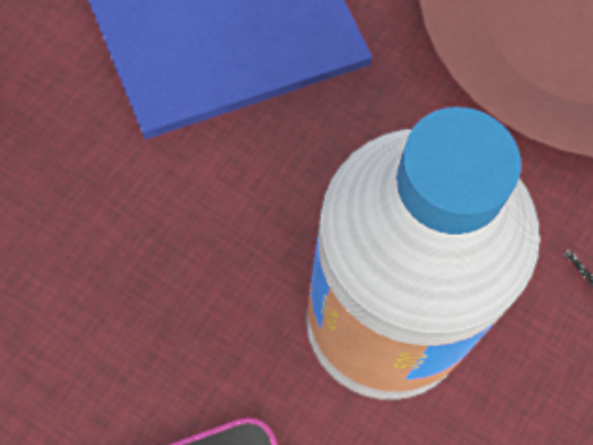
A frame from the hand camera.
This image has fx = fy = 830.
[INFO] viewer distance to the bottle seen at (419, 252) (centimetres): 22.5
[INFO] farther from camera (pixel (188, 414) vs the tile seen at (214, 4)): tile seen at (214, 4)
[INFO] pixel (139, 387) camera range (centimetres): 32.6
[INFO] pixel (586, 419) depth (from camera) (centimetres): 32.6
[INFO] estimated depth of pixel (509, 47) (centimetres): 38.9
